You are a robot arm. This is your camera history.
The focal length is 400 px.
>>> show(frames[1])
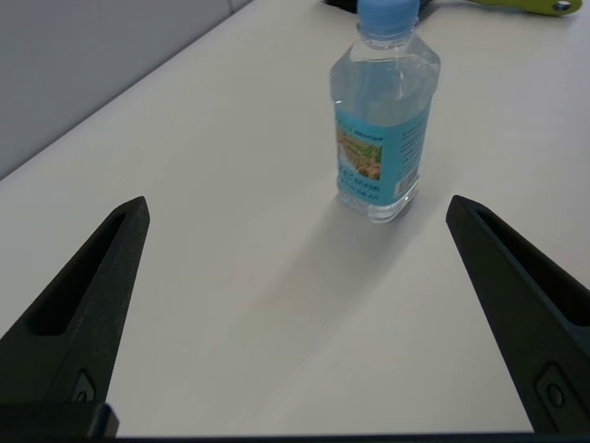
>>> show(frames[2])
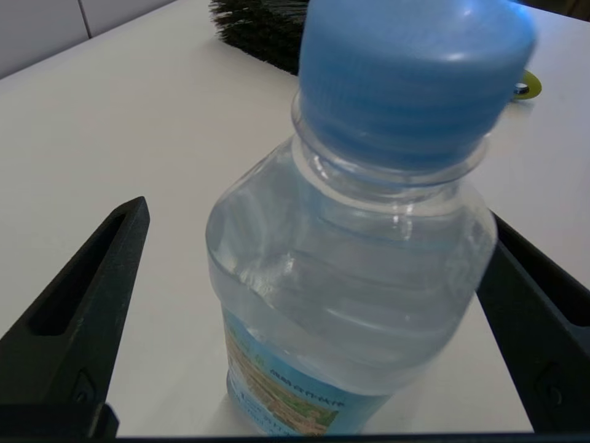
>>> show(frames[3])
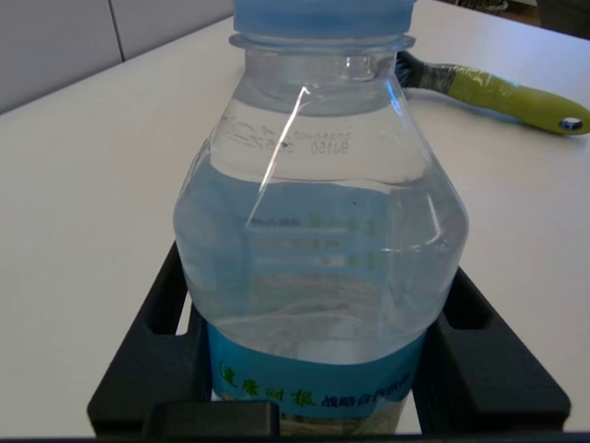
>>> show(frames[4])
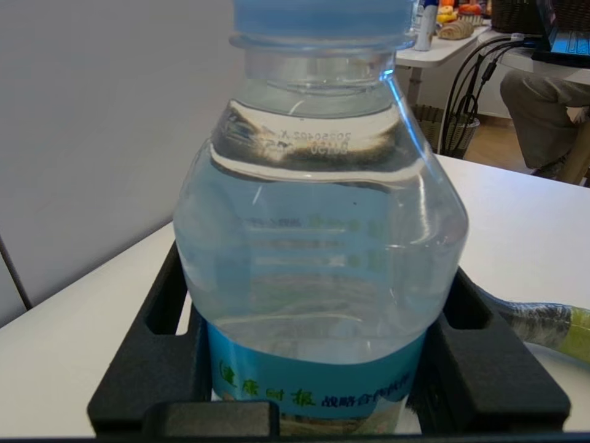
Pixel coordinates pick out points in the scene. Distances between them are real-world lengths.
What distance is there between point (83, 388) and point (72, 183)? 12.6 cm
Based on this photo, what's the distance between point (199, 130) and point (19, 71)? 14.8 cm
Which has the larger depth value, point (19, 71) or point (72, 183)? point (72, 183)
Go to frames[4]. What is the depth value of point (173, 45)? 28.0 cm
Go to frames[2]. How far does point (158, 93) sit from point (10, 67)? 13.7 cm
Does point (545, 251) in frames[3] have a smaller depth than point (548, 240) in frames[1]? yes
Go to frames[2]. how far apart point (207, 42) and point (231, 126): 14.1 cm
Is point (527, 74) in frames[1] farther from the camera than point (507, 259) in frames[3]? yes
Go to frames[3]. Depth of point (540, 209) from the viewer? 27.9 cm
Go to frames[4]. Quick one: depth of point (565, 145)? 165.2 cm
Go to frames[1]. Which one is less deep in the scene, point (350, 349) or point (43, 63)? point (350, 349)
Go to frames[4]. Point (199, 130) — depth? 33.4 cm
